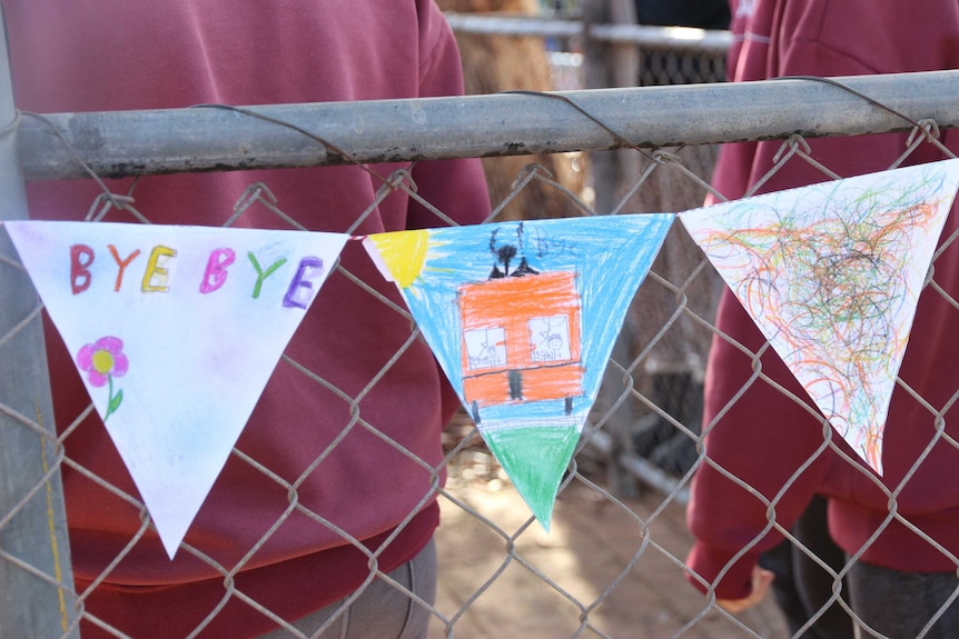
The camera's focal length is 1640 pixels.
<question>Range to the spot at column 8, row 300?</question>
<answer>That's 82.6cm.</answer>
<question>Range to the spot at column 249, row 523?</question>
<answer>That's 97.5cm.</answer>
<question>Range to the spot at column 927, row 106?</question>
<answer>That's 93.4cm.</answer>
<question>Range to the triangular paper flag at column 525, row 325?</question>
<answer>That's 87.6cm.</answer>
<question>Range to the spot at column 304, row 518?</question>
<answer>That's 98.8cm.</answer>
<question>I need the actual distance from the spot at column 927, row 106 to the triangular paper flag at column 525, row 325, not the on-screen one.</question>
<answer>roughly 26.9cm</answer>
